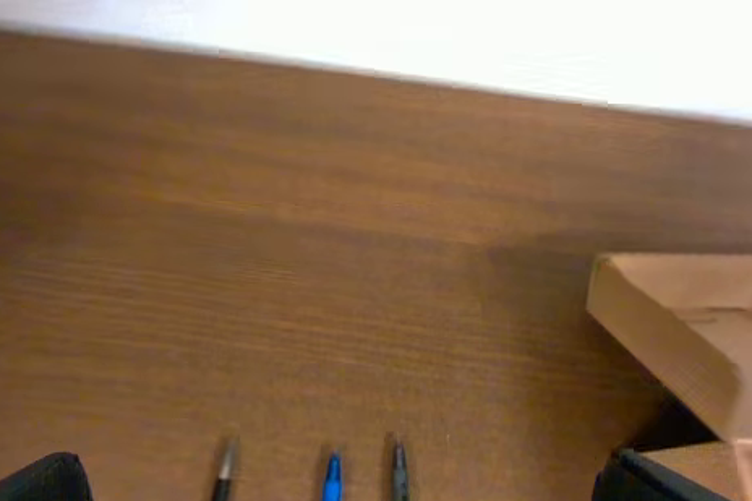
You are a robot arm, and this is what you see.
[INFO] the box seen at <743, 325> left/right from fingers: Right: 275 millimetres
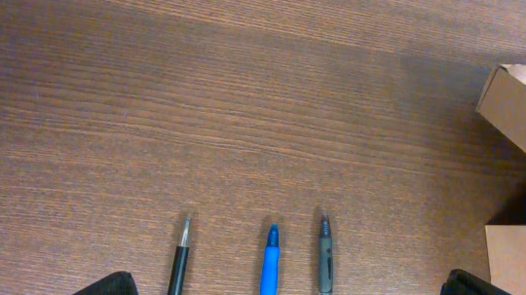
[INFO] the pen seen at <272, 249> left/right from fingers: Left: 16 millimetres
